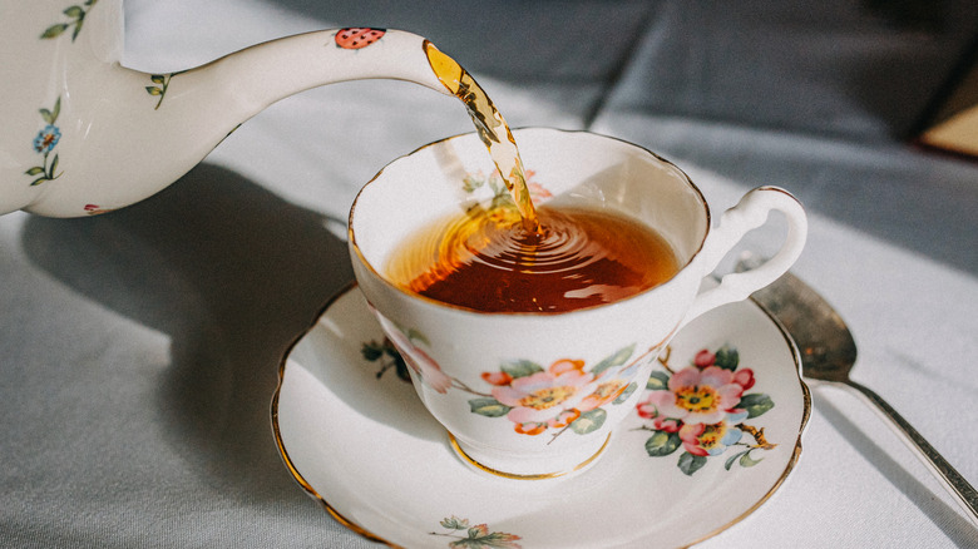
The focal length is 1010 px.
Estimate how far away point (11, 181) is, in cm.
23.2
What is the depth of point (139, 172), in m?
0.255
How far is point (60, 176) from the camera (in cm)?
24.4
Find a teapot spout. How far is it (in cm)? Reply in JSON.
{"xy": [211, 112], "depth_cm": 25.2}
